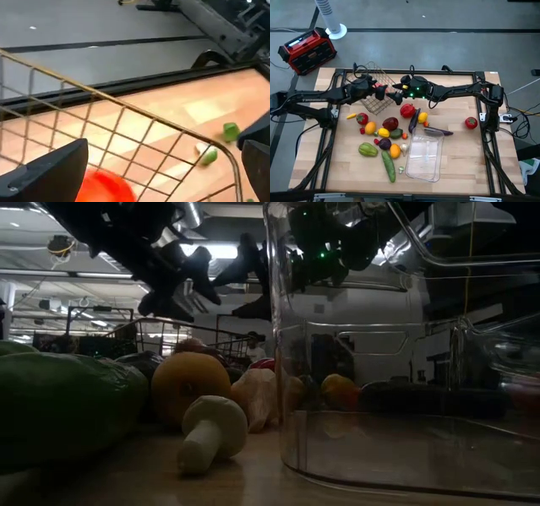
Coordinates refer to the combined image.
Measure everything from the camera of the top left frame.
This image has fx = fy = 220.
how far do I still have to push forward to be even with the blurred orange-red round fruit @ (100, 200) 36mm
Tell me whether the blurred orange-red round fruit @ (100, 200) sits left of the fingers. Yes
